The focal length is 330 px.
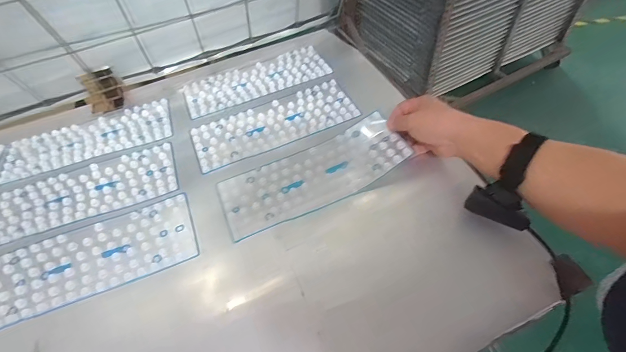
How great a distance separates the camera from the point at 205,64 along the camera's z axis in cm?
64.9

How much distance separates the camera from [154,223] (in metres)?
0.470

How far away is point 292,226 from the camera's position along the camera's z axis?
446mm

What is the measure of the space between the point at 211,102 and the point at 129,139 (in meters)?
0.151

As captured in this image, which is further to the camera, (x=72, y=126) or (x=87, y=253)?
(x=72, y=126)

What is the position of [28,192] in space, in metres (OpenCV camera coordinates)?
(-0.435, 0.025, 0.510)

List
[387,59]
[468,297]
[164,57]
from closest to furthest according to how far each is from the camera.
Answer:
[468,297], [164,57], [387,59]

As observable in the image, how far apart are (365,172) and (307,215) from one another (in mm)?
105

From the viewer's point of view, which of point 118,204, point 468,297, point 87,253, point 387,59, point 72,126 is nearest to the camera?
point 468,297

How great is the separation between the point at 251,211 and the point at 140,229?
157 millimetres

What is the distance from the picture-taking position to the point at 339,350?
1.162ft

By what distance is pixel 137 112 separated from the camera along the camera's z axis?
0.608 meters

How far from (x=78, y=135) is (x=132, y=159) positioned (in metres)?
0.133

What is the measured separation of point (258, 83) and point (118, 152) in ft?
0.876

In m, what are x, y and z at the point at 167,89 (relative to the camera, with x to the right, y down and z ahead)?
(-0.283, -0.167, 0.647)

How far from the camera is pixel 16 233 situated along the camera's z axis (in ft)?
1.530

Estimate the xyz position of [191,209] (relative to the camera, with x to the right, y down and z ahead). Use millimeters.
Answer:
(-174, 47, 479)

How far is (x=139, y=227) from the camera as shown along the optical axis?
46.6 centimetres

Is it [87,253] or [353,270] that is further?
[87,253]

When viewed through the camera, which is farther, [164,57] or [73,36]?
[164,57]

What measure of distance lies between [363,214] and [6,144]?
63.2cm

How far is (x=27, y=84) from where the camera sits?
0.552 metres

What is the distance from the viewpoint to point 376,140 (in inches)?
19.68
